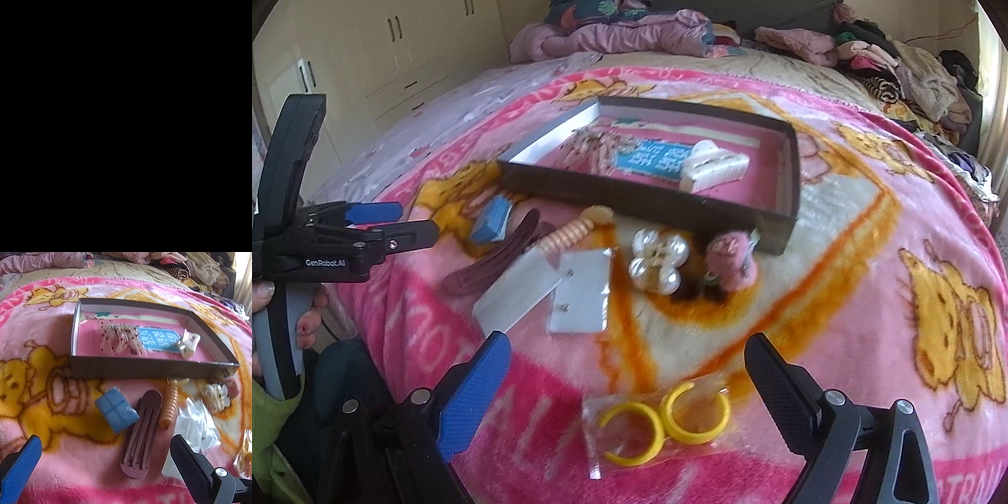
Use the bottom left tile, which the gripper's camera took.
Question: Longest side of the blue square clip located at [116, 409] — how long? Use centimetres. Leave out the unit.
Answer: 4.6

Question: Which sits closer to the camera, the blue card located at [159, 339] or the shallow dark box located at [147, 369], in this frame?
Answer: shallow dark box

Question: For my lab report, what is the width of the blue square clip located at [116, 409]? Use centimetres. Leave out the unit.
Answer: 3.0

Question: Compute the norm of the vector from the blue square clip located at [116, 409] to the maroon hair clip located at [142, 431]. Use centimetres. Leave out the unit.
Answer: 4.2

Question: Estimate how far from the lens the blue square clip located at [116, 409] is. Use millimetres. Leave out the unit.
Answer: 176

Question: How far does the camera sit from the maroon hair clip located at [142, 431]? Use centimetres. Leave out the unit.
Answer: 18.3

